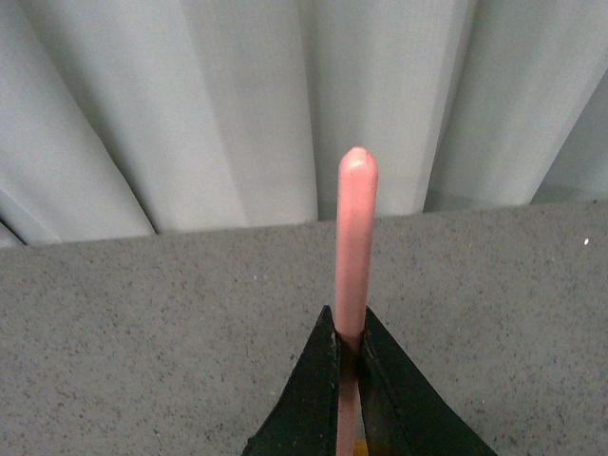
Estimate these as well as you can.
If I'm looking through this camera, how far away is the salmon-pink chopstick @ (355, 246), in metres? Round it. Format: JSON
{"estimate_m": 0.08}
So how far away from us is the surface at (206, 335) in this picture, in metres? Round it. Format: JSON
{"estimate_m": 0.31}
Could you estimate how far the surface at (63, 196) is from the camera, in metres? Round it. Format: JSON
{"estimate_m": 0.33}
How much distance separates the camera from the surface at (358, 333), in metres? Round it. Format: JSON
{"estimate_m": 0.09}
